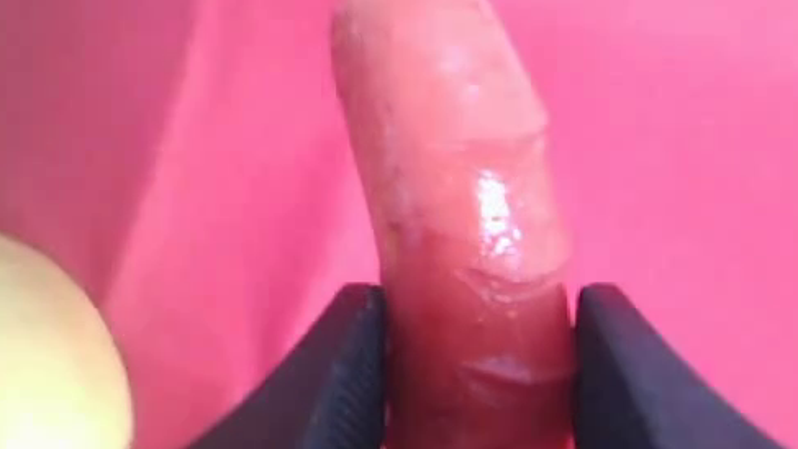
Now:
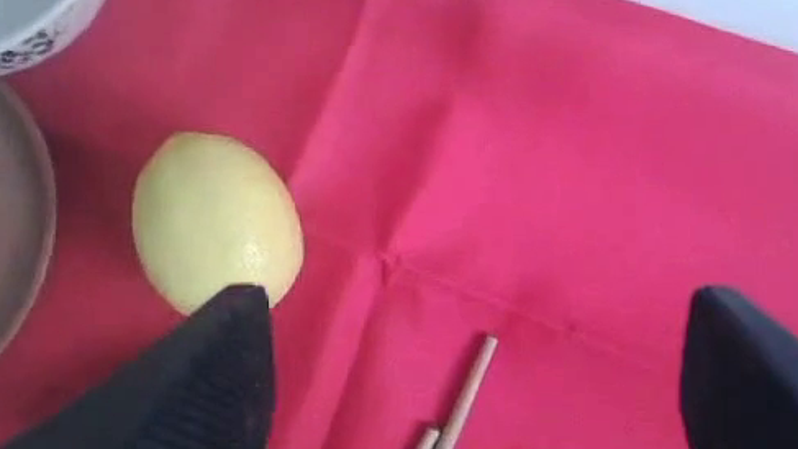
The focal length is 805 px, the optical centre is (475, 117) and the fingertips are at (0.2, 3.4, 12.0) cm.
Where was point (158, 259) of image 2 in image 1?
out of view
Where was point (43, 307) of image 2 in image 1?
out of view
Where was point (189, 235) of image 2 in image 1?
out of view
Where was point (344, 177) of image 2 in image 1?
[189, 289]
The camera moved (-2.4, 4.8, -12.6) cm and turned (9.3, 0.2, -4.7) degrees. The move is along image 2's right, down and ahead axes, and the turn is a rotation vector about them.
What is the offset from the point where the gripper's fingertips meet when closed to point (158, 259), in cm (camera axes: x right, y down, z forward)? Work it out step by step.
Match in image 1: out of view, so can't triangulate
Estimated depth ≈ 27.8 cm
Right of the camera = (x - centre x) * depth / focal length = (158 - 475) * 27.8 / 805 = -10.9 cm
Down from the camera = (y - centre y) * depth / focal length = (259 - 117) * 27.8 / 805 = 4.9 cm
From the fingertips = (right, down, depth) - fingertips = (-10.9, 4.9, 27.8) - (0.2, 3.4, 12.0) = (-11.1, 1.5, 15.8) cm
Is that point where the fingertips would close? no
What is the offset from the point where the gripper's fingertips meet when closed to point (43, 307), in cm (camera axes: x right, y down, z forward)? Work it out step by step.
Match in image 1: out of view, so can't triangulate
Estimated depth ≈ 32.2 cm
Right of the camera ≈ -17.0 cm
Down from the camera ≈ 7.5 cm
From the fingertips = (right, down, depth) - fingertips = (-17.0, 7.5, 32.2) - (0.2, 3.4, 12.0) = (-17.2, 4.1, 20.2) cm
Is that point where the fingertips would close? no
